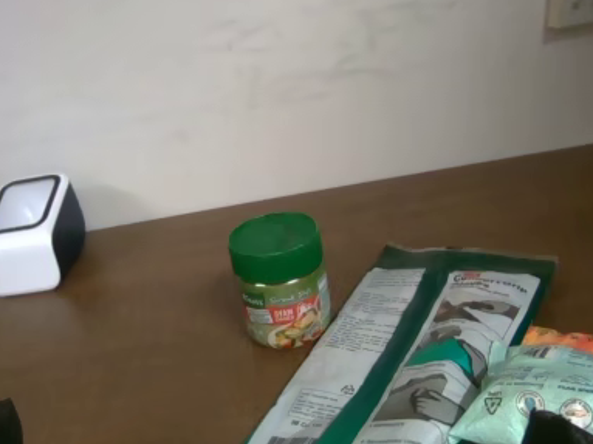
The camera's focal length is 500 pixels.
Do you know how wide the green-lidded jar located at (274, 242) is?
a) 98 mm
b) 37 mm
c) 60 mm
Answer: c) 60 mm
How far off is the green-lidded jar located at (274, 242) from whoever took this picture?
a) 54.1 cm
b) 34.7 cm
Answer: b) 34.7 cm
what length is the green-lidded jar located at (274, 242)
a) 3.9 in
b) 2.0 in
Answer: a) 3.9 in
